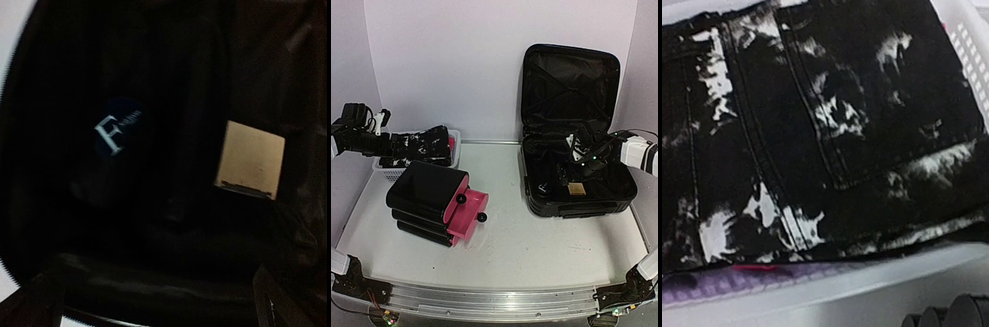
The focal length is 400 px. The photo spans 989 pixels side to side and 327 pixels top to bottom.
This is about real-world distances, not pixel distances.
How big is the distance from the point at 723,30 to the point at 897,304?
0.870 feet

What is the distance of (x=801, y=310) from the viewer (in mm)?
317

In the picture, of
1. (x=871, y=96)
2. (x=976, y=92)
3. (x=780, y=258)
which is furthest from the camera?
(x=976, y=92)

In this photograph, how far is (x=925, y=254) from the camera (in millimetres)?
237

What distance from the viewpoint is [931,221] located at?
246 millimetres

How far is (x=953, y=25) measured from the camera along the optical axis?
351mm

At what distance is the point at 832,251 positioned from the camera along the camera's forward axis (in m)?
0.254

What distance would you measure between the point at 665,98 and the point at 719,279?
136 millimetres

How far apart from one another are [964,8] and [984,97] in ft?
0.301

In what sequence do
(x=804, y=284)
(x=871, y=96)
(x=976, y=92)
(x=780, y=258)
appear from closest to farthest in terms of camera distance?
(x=804, y=284)
(x=780, y=258)
(x=871, y=96)
(x=976, y=92)

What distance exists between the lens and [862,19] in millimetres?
304

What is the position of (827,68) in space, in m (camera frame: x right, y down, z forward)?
(0.000, -0.072, 0.298)

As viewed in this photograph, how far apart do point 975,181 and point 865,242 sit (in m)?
0.086

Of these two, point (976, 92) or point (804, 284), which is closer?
point (804, 284)

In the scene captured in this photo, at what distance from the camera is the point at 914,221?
0.247 meters

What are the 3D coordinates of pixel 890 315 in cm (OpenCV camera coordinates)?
(5.2, 12.8, 31.6)

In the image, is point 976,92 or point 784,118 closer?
point 784,118

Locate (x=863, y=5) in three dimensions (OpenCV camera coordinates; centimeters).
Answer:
(2.7, -12.8, 30.5)

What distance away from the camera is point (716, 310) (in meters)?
0.218

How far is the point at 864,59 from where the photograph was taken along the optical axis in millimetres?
297

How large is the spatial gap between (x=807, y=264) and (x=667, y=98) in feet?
0.520

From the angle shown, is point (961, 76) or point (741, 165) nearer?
point (741, 165)

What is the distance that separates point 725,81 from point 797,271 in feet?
0.484
